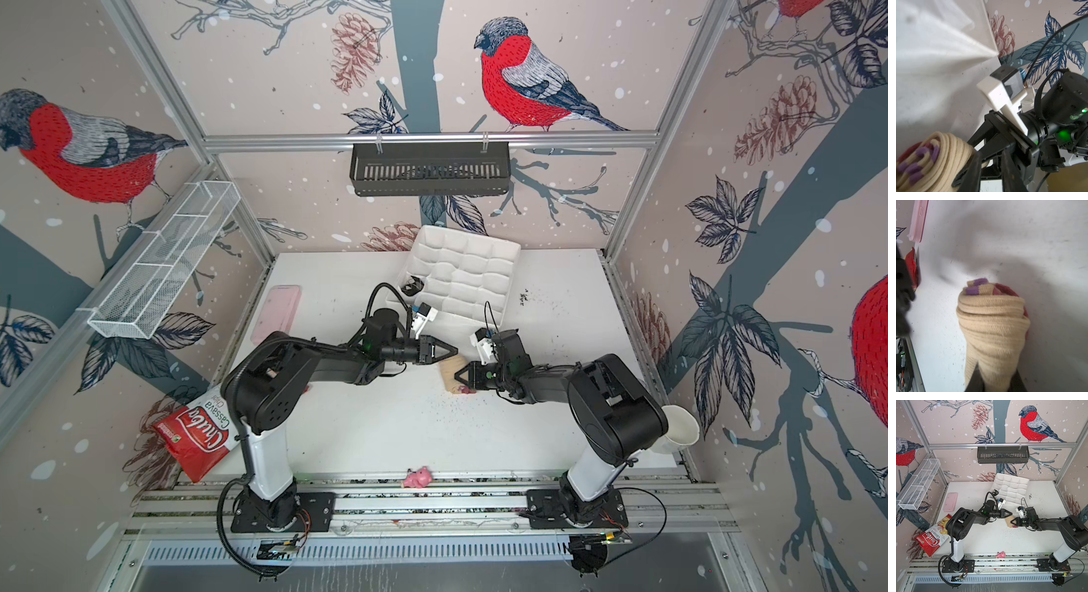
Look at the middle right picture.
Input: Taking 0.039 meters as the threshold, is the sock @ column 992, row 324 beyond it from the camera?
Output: Yep.
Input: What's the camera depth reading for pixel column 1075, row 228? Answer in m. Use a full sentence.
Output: Looking through the camera, pixel column 1075, row 228 is about 0.072 meters away.
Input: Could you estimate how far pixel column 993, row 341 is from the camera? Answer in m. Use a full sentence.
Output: Pixel column 993, row 341 is at a depth of 0.063 meters.
